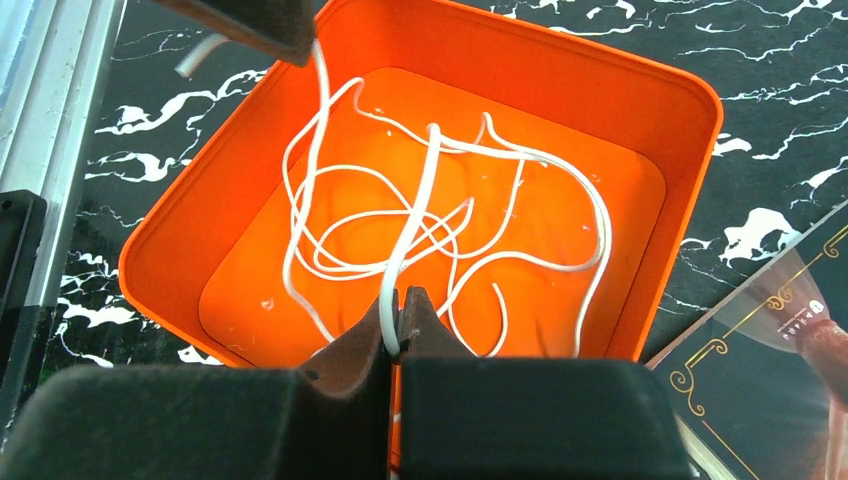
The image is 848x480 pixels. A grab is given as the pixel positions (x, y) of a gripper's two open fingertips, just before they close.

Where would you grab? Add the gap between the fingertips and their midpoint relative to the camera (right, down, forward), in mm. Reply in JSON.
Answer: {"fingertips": [[399, 208], [456, 213]], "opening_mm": 27, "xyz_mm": [1, -15, 198]}

